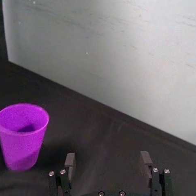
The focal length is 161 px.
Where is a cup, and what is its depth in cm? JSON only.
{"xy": [21, 135], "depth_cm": 18.4}
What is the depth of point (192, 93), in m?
0.627
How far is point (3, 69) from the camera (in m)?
0.481
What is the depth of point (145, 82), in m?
0.684
